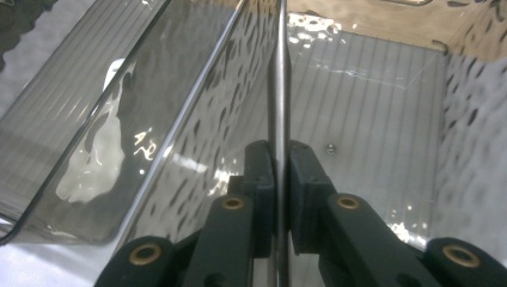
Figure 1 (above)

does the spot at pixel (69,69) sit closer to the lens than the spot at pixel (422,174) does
No
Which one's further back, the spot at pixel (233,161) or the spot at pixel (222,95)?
The spot at pixel (233,161)
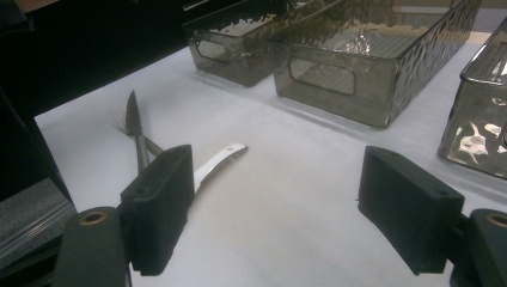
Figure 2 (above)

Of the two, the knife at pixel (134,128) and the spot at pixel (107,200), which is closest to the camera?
The spot at pixel (107,200)
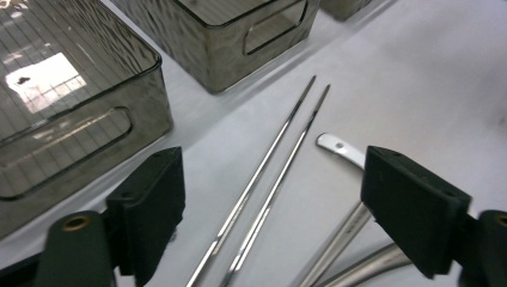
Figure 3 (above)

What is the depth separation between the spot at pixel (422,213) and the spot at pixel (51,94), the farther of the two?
159 mm
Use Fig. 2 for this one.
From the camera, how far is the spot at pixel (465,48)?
354 mm
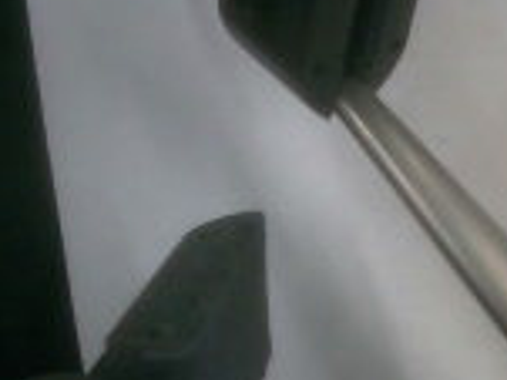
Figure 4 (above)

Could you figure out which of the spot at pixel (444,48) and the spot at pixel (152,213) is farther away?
The spot at pixel (444,48)
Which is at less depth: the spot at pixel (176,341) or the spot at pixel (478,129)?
The spot at pixel (176,341)
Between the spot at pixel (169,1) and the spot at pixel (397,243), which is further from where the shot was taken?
The spot at pixel (169,1)
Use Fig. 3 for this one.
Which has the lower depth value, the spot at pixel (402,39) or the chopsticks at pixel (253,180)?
The chopsticks at pixel (253,180)
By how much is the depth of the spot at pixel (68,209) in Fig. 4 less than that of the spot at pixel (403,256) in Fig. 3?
29 mm
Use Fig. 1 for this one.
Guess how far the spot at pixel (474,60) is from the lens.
177 mm
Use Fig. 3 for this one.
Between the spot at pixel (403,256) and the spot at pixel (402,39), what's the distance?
269 mm
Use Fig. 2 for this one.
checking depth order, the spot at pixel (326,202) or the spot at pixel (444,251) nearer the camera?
The spot at pixel (444,251)
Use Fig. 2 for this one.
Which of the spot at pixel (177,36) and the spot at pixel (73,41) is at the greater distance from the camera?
The spot at pixel (177,36)
